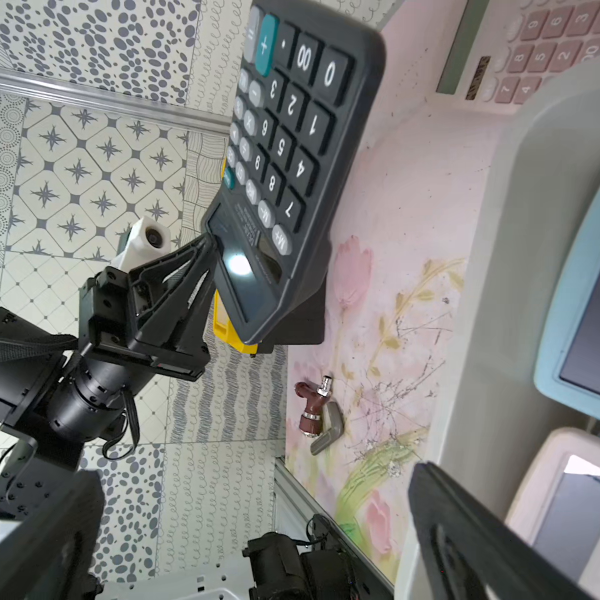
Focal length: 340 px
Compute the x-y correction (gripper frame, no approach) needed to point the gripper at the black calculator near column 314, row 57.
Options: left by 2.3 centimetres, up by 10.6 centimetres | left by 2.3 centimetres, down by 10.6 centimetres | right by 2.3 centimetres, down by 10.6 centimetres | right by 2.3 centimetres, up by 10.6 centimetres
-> right by 2.3 centimetres, up by 10.6 centimetres
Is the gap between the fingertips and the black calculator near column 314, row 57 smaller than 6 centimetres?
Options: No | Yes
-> No
